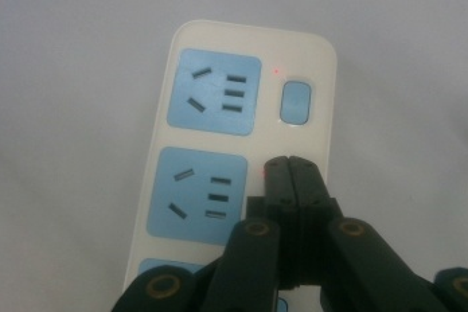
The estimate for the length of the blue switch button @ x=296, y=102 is 1.9 cm.
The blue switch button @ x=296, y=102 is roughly 1.2 cm across.
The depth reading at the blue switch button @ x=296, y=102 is 12.0 cm.
